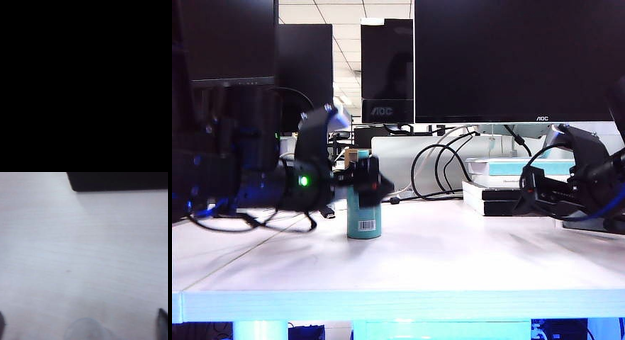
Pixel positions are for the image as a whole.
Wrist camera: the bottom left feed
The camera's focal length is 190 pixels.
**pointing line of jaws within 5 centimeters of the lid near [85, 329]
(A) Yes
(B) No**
A

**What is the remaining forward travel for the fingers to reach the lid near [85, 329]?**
0.5 centimeters

